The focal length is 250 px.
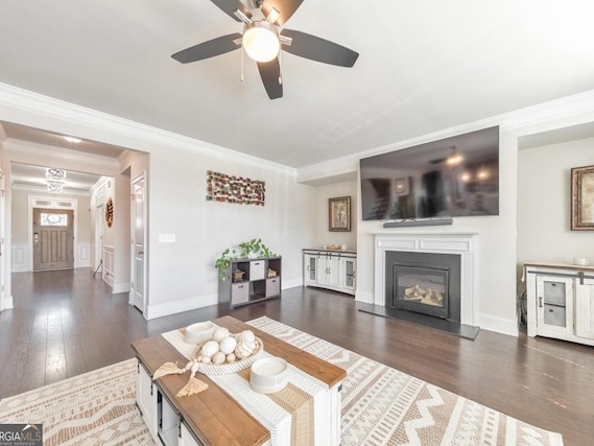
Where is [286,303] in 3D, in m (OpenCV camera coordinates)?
(-0.16, 1.34, 4.17)

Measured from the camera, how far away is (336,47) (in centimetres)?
148

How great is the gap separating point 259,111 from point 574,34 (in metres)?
2.72

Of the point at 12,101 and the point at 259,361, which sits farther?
the point at 12,101

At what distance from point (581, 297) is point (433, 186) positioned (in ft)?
6.25

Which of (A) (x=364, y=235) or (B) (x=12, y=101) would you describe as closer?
(B) (x=12, y=101)

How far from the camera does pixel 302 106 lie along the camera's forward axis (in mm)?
2783

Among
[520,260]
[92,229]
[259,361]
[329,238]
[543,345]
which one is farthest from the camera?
[92,229]

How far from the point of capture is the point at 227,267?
4102 mm

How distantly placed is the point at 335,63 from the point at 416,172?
8.03ft

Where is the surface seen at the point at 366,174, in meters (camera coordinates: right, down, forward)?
(1.20, -0.81, 4.13)

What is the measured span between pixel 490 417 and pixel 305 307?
2631 mm

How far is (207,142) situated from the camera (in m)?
4.03

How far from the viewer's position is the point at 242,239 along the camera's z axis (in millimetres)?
4562

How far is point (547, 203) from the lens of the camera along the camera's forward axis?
3.02 metres

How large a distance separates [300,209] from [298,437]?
15.3ft

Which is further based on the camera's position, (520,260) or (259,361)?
(520,260)

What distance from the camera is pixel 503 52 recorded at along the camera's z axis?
6.07 feet

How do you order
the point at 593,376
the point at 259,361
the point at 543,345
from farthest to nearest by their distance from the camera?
the point at 543,345
the point at 593,376
the point at 259,361

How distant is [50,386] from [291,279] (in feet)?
12.4

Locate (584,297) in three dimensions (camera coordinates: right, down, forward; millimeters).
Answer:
(2981, 767, 2406)

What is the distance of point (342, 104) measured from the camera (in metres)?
2.75

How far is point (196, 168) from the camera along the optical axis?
401 cm
